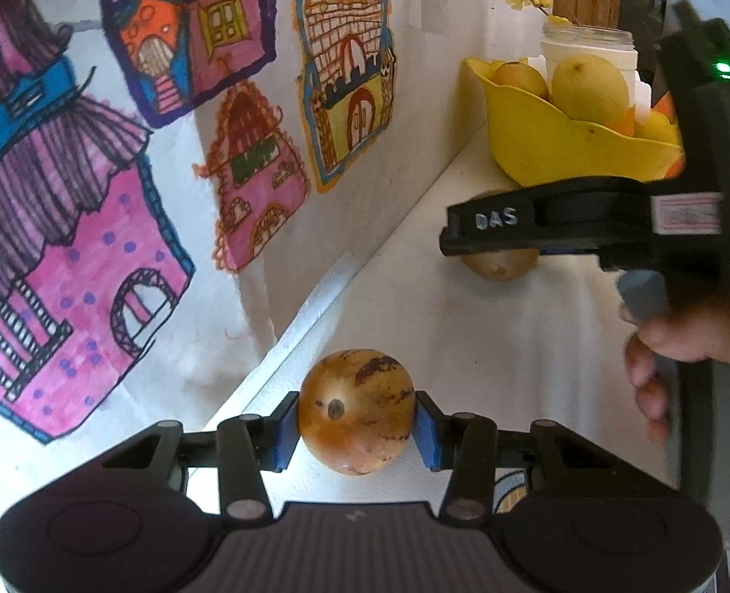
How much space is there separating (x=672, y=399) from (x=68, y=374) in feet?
0.69

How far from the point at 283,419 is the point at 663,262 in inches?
5.88

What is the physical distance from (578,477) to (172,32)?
5.41 inches

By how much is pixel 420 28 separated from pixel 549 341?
210 mm

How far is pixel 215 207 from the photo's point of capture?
0.332 ft

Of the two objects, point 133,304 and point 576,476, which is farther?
point 133,304

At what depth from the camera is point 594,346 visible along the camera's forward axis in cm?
19.2

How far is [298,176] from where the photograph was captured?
13.2 centimetres

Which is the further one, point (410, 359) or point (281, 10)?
point (410, 359)

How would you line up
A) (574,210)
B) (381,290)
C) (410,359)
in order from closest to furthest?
(574,210), (410,359), (381,290)

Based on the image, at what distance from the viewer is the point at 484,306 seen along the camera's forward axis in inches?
8.45

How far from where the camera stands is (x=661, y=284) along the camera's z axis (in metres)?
0.12

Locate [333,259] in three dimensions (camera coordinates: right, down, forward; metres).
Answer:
(-0.015, -0.018, 0.184)

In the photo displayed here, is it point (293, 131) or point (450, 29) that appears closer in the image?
point (293, 131)

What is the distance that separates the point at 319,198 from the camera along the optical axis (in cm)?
15.1

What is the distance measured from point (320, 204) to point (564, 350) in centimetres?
15.4

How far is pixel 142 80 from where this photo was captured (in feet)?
0.22

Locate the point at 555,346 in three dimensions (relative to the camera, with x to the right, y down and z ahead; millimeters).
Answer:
(109, 27, 193)

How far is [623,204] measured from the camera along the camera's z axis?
10.4 cm

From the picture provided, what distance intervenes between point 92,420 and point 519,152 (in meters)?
0.31

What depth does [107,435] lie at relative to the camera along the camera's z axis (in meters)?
0.09

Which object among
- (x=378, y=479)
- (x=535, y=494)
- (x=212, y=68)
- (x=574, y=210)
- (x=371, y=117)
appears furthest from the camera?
(x=371, y=117)

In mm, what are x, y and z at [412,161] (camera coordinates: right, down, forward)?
(33, -95, 251)
